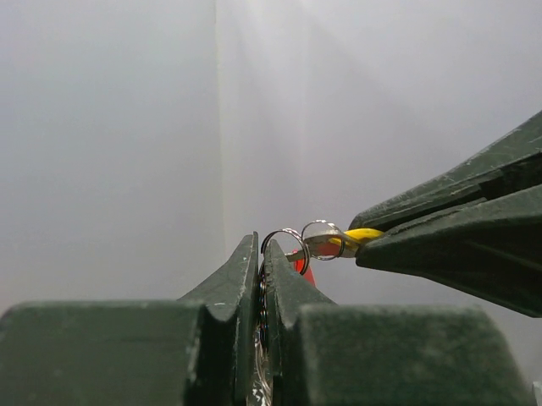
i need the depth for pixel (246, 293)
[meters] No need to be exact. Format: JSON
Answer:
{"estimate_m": 0.08}
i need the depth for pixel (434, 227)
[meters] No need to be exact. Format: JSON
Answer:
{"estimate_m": 0.11}
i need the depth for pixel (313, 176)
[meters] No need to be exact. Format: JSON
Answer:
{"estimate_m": 0.74}
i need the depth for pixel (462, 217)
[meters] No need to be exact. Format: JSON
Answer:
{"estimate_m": 0.11}
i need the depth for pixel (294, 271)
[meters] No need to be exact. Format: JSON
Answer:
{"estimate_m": 0.10}
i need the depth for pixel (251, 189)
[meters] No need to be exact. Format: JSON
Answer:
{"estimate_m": 0.85}
